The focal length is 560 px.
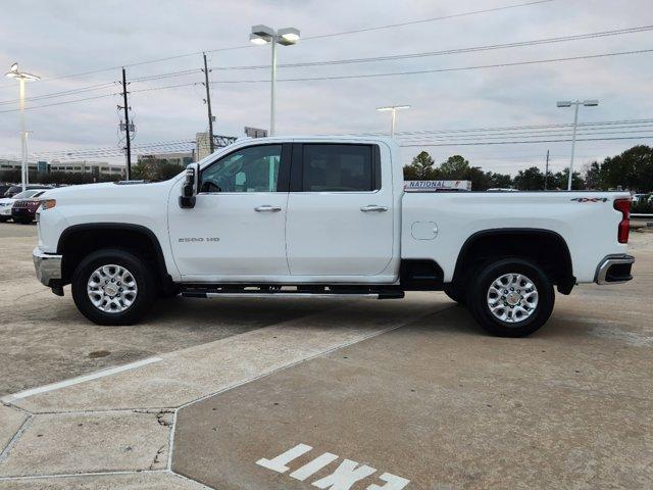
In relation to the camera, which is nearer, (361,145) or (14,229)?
(361,145)

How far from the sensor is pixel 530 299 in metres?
5.75

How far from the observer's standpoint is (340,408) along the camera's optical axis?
3852 mm

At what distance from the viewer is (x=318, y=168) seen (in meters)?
5.95

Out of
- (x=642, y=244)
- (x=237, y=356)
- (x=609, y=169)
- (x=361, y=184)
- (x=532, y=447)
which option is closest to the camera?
(x=532, y=447)

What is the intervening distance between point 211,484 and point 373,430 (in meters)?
1.09

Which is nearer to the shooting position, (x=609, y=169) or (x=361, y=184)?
(x=361, y=184)

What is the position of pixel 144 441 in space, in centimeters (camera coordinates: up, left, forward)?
(-117, 109, 334)

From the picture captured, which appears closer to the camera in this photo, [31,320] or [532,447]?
[532,447]

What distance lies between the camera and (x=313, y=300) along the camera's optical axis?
7.61m

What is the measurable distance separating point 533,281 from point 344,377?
7.89 feet

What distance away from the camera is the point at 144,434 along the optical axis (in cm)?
344

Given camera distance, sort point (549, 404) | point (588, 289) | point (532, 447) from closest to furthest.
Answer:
1. point (532, 447)
2. point (549, 404)
3. point (588, 289)

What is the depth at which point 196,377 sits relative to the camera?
4.45 m

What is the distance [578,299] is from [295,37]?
11.6 metres

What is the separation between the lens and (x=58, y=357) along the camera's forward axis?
16.2 ft

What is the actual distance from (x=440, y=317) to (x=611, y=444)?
3.44 meters

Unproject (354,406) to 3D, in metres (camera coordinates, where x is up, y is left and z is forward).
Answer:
(-1.12, -0.19, 3.89)

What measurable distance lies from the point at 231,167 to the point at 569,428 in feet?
13.2

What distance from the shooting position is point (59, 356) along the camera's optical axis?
4977 millimetres

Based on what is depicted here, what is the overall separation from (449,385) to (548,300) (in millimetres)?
1956

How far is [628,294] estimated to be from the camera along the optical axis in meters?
8.63

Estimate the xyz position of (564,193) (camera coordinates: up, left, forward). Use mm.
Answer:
(517, -2389, 5617)
